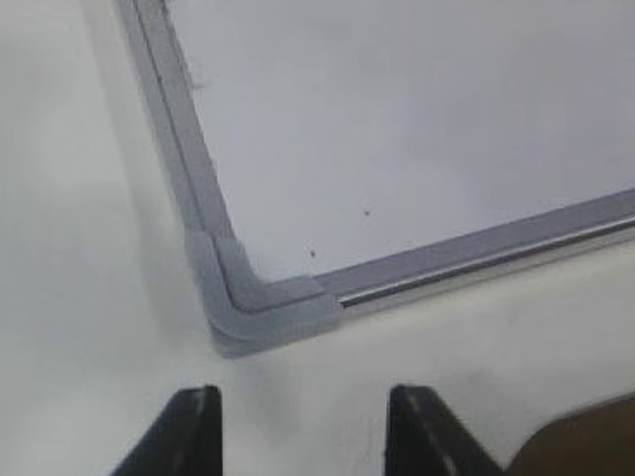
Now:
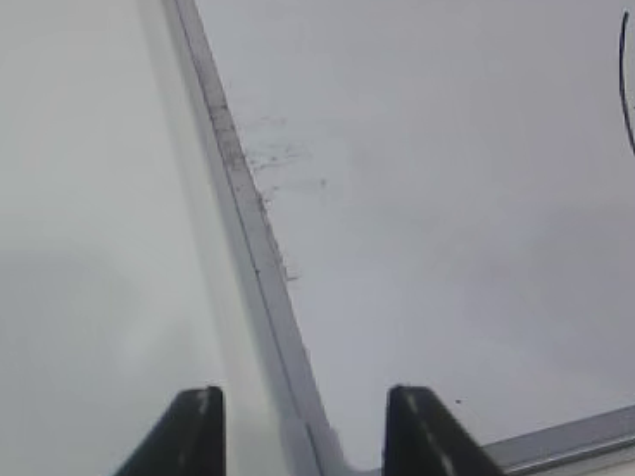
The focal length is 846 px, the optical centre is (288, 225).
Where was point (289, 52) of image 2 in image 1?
out of view
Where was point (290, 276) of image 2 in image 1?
[196, 84]
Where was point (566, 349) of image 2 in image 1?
[477, 160]
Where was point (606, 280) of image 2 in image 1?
[521, 89]
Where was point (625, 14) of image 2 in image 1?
out of view
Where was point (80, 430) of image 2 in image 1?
out of view
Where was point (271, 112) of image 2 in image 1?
out of view
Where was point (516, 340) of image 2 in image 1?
[427, 151]
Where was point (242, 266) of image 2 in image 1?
[143, 72]
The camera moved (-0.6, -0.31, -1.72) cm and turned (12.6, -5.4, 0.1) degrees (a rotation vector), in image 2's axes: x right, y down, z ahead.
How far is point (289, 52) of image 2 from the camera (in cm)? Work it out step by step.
Match in image 1: out of view, so can't triangulate
Estimated depth ≈ 47.8 cm
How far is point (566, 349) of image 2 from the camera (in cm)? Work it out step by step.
Match in image 1: (477, 160)
Lens distortion: small
Without the rotation = (477, 160) rotated by (-12.6, 5.4, -0.1) degrees = (565, 347)
Parallax in y = 347 - 349 = -2 px, too small to triangulate
Estimated depth ≈ 35.3 cm
